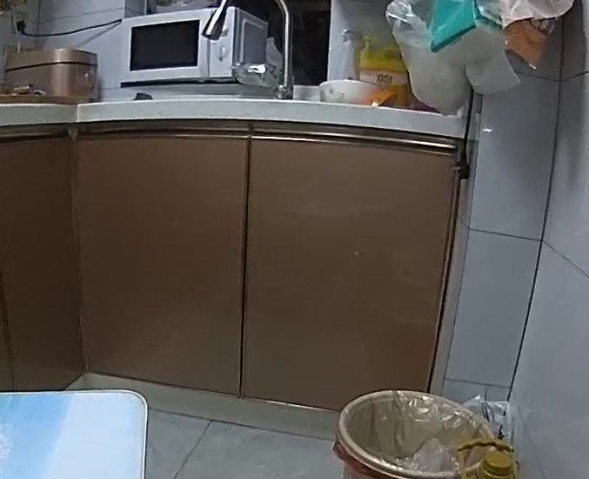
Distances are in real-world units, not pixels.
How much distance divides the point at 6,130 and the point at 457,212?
94.5 centimetres

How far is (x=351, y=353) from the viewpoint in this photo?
3.967ft

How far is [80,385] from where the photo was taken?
1.32 meters

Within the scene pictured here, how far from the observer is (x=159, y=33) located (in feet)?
5.54

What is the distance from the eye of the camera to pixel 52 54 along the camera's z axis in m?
1.53

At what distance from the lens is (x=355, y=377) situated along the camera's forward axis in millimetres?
1219

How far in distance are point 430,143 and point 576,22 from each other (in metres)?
0.42

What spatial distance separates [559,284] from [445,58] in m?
0.43

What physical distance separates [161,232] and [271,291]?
0.30 m

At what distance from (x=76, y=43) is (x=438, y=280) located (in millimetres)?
1486

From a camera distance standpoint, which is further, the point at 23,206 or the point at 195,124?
the point at 195,124

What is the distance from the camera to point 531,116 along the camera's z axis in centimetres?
87.9

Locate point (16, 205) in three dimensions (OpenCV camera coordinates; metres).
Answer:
(-0.588, -0.097, 1.041)

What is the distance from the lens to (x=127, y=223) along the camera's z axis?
4.118 feet

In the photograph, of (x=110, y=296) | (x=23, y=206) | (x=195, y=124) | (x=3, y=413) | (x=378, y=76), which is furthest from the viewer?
(x=378, y=76)

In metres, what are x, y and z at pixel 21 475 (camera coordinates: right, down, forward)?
(-0.237, 0.193, 0.385)

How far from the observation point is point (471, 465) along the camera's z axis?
2.201ft

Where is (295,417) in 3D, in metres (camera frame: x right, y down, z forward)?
(0.004, 0.435, 1.268)

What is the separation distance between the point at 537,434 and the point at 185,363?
2.820 ft

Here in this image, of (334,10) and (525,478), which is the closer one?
(525,478)

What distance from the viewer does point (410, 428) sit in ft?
3.06

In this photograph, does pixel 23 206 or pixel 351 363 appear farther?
pixel 351 363

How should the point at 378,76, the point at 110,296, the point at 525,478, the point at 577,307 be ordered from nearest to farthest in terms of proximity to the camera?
the point at 577,307 < the point at 525,478 < the point at 110,296 < the point at 378,76
